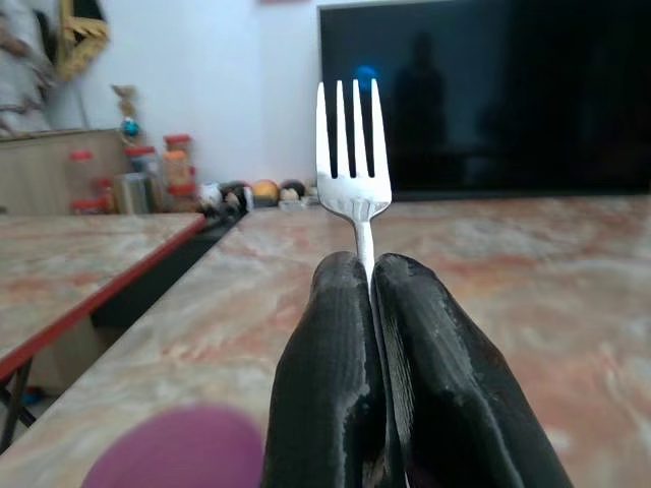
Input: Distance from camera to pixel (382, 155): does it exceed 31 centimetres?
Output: Nope.
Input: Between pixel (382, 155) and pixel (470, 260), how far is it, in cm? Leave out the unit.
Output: 47.4
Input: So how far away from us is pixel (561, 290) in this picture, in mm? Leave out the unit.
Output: 465
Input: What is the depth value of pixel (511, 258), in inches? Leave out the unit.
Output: 22.2
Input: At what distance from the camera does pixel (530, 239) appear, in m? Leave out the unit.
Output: 0.636
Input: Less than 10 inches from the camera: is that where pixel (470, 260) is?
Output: Nope.
